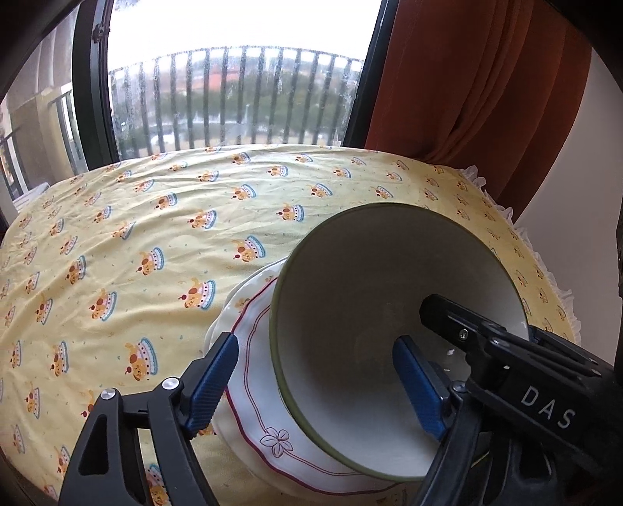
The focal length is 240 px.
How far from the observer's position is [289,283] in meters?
0.090

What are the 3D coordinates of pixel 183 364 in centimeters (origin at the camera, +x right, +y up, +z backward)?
(-10.2, -7.2, -15.8)

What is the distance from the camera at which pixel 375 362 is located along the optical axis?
12.7 cm

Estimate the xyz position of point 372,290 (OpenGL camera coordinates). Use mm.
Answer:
(32, -10, -130)

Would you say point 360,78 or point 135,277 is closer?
point 135,277

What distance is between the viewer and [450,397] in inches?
2.62

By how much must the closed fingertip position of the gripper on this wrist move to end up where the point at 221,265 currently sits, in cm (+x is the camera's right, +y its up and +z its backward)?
(-9.1, 4.2, -9.4)

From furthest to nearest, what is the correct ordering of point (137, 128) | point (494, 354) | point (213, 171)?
point (137, 128) > point (213, 171) > point (494, 354)

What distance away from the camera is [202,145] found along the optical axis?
1.716ft

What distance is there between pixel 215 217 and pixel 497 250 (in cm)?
46.5

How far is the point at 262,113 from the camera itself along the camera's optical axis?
501 mm

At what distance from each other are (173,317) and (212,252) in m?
0.082

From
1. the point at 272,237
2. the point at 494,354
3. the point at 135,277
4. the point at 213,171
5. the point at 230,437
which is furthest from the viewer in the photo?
the point at 213,171

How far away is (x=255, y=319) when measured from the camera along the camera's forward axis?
0.150m

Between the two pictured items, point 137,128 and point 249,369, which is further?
point 137,128

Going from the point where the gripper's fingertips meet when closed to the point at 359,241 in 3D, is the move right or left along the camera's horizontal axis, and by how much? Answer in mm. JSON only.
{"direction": "right", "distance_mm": 22}

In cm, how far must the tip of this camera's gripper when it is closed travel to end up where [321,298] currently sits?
3.0

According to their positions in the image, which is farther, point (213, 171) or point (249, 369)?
point (213, 171)

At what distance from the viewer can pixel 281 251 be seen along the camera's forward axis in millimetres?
249

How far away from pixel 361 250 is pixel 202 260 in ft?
0.565

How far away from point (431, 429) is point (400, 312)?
0.077 meters

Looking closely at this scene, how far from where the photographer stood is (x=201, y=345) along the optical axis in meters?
0.171

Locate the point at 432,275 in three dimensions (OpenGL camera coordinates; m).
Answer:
(0.068, -0.002, -0.127)

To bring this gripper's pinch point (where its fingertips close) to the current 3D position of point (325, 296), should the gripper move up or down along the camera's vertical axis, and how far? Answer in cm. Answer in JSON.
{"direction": "up", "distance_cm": 2.4}

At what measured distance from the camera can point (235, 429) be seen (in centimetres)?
10.9

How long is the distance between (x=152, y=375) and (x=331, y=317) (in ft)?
0.496

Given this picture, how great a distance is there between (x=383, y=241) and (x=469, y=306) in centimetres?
6.4
